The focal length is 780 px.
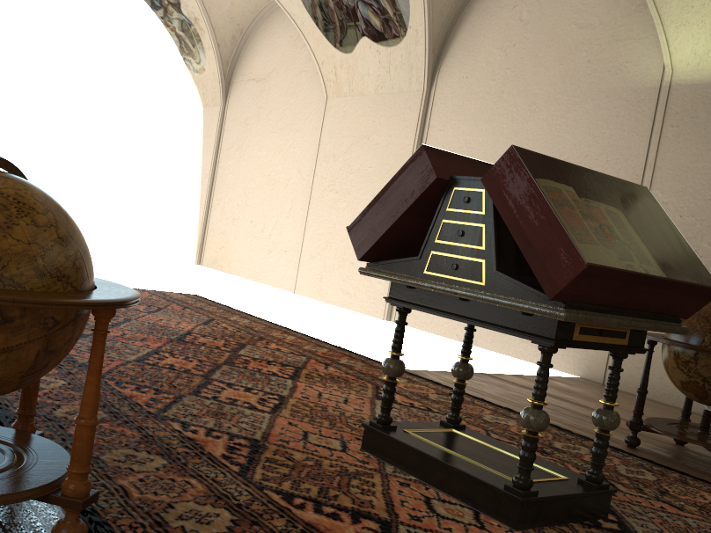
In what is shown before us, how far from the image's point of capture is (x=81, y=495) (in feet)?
9.72

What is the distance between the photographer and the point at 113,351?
22.4ft

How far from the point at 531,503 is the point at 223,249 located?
16080 mm

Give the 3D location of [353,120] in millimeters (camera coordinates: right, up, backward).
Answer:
(-45, 2917, -15613)

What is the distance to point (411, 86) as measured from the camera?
562 inches

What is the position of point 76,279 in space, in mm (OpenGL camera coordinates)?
(-1059, -49, -2946)

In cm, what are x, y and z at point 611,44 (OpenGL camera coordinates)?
(360, 313, -1111)

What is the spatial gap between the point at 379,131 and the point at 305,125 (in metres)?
2.78

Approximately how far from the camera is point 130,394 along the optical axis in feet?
17.7

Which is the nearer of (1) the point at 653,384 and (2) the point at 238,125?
(1) the point at 653,384

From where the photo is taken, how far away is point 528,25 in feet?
40.6

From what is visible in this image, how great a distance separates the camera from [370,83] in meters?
15.2

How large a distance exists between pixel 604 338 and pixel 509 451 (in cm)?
113

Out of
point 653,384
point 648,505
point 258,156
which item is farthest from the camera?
point 258,156

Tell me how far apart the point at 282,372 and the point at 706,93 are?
6.48 meters

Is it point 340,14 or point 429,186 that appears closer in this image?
point 429,186

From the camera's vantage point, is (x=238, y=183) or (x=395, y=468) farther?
(x=238, y=183)

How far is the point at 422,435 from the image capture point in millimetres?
4932

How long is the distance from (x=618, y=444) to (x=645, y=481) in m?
1.29

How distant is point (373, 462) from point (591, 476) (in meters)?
1.28

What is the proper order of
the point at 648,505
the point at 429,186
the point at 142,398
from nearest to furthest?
the point at 429,186
the point at 648,505
the point at 142,398

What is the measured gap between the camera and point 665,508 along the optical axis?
4.87 metres

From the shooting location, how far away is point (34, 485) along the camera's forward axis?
2903 millimetres
